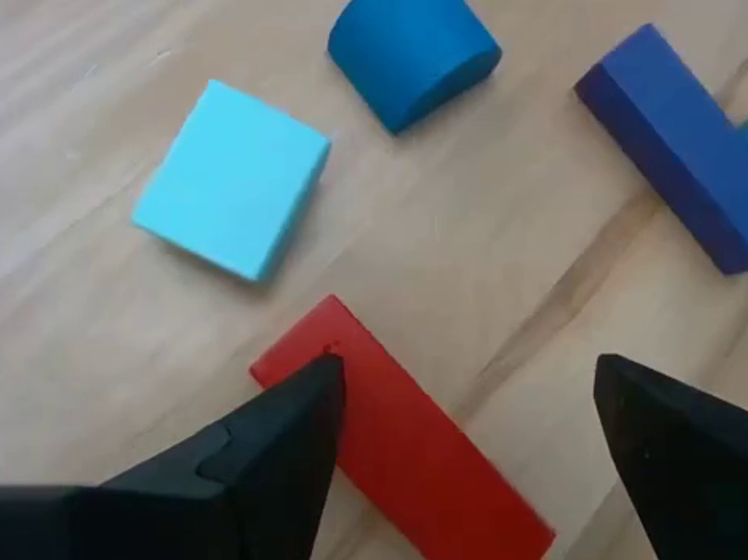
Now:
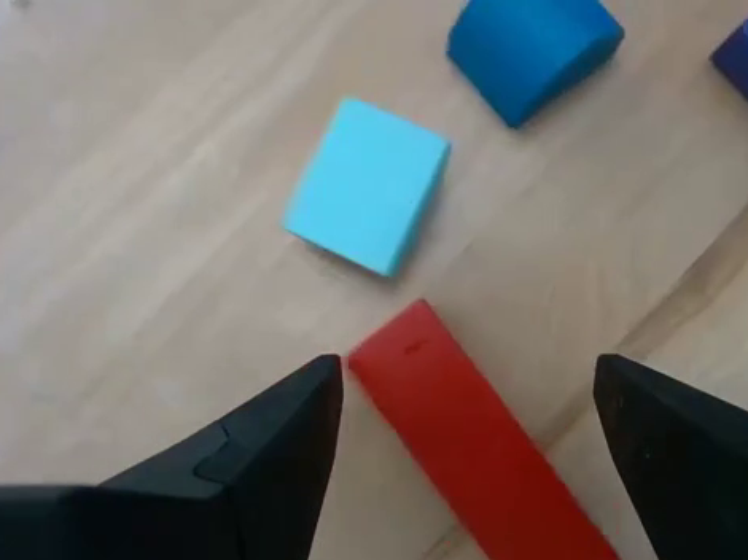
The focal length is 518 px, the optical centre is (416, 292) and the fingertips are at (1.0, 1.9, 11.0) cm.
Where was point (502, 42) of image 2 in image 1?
[384, 44]
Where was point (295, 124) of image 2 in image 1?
[151, 107]
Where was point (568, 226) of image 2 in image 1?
[447, 236]
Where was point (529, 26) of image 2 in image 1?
[412, 31]
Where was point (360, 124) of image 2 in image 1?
[231, 112]
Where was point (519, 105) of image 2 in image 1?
[400, 112]
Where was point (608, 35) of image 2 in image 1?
[487, 54]
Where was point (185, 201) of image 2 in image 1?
out of view
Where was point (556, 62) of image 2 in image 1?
[437, 72]
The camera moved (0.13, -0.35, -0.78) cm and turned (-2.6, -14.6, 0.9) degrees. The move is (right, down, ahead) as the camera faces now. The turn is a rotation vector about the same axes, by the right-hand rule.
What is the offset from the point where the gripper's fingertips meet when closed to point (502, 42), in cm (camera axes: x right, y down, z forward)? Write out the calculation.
Same point in image 1: (384, 44)
Lens distortion: small
With the camera's turn undone = (384, 44) rotated by (2.6, 14.6, -0.9) degrees = (514, 10)
Disparity in y = 10 − 42 = -32 px
Pixels from centre = 10 − 292 = -282 px
Depth = (focal length × move down − pixels from centre × move ahead) / disparity = (518 × (-0.35) − (-282) × (-0.78)) / (-32) = (-181.3 − 219.96) / (-32) = -401.26 / (-32) = 12.5 cm
Right of the camera = (x − centre x) × depth / focal length = (502 − 416) × 12.5 / 518 = 2.1 cm
Down from the camera = (y − centre y) × depth / focal length = (42 − 292) × 12.5 / 518 = -6.0 cm
Offset = (right, down, depth) − fingertips = (2.1, -6.0, 12.5) − (1.0, 1.9, 11.0) = (1.1, -7.9, 1.5) cm
Would the fingertips close on that exact spot? no
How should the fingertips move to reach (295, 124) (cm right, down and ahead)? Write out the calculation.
Same point in image 1: (151, 107)
Lens distortion: small
With the camera's turn undone = (151, 107) rotated by (2.6, 14.6, -0.9) degrees = (296, 101)
Disparity in y = 101 − 124 = -23 px
Pixels from centre = 101 − 292 = -191 px
Depth = (focal length × move down − pixels from centre × move ahead) / disparity = (518 × (-0.35) − (-191) × (-0.78)) / (-23) = (-181.3 − 148.98) / (-23) = -330.28 / (-23) = 14.4 cm
Right of the camera = (x − centre x) × depth / focal length = (295 − 416) × 14.4 / 518 = -3.4 cm
Down from the camera = (y − centre y) × depth / focal length = (124 − 292) × 14.4 / 518 = -4.7 cm
Offset = (right, down, depth) − fingertips = (-3.4, -4.7, 14.4) − (1.0, 1.9, 11.0) = (-4.4, -6.6, 3.4) cm
Would the fingertips close on that exact spot? no
